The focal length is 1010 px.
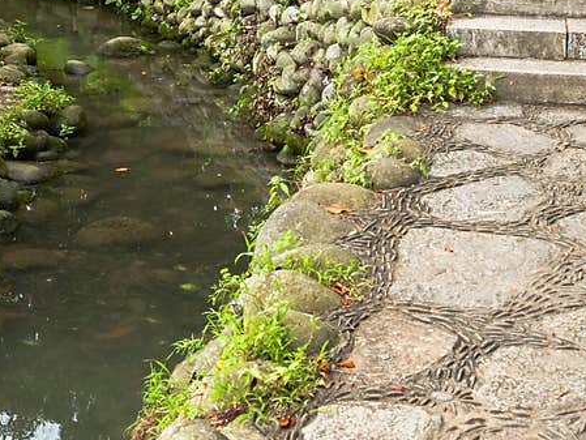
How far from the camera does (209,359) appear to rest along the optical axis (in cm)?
320

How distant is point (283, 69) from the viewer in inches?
320

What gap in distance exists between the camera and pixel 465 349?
2.97 meters

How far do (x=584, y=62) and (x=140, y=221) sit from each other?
2781 millimetres

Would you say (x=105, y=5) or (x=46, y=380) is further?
(x=105, y=5)

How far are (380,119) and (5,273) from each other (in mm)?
2352

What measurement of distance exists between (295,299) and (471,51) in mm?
2522

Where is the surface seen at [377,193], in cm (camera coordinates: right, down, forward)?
(33, -10, 399)

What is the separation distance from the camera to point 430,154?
14.1ft

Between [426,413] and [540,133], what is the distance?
7.23 feet

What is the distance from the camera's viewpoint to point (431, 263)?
11.4 feet

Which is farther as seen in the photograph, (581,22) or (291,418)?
(581,22)

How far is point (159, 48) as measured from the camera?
34.7ft

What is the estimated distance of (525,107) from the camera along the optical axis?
15.9ft

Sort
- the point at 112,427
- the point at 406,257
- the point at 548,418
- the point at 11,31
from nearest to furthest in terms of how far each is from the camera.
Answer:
the point at 548,418
the point at 406,257
the point at 112,427
the point at 11,31

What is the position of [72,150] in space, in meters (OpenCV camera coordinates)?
(-1.66, -0.52, 7.53)

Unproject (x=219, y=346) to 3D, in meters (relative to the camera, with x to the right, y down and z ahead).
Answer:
(-0.23, 0.40, 3.23)

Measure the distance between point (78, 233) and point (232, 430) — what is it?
3.68 m

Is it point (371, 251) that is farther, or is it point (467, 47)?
point (467, 47)

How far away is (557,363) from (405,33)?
286 centimetres

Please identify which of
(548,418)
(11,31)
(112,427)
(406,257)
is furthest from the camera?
(11,31)

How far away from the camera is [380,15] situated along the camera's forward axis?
586cm

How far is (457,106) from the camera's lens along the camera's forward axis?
4.82 m
